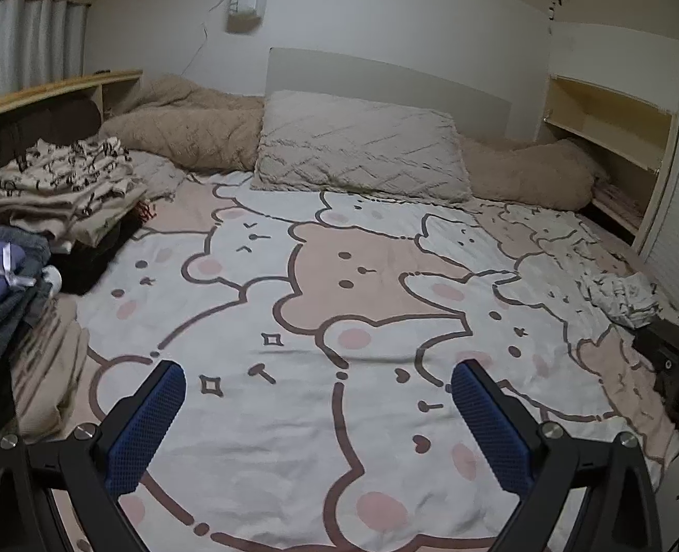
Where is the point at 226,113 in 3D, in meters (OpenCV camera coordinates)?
(-0.322, -0.474, 0.793)

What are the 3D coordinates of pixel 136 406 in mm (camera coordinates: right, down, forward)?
(-60, 40, 74)

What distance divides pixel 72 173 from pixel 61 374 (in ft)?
1.017

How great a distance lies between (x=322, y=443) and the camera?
0.282 meters

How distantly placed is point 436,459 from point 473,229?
2.084 feet

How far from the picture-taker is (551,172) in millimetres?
1042

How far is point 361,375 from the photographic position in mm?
362

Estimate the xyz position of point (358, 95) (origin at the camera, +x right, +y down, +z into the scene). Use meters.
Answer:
(0.091, -0.739, 1.149)

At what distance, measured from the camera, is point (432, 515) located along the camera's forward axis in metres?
0.223

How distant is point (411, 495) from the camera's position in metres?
0.241

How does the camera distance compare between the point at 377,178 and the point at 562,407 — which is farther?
the point at 377,178

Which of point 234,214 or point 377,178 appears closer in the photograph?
point 234,214

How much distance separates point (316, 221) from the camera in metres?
0.674

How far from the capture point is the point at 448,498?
23.9 centimetres

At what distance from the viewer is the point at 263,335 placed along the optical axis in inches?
15.43

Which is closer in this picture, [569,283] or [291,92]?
[569,283]

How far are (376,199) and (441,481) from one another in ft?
2.341

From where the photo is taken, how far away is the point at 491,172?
3.314ft

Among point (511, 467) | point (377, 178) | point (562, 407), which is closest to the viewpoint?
point (511, 467)

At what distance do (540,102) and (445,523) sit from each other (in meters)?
1.789

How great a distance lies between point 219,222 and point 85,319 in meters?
0.346

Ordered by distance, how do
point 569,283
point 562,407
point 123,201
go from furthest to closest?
point 569,283 → point 123,201 → point 562,407

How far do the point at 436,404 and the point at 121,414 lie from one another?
338mm
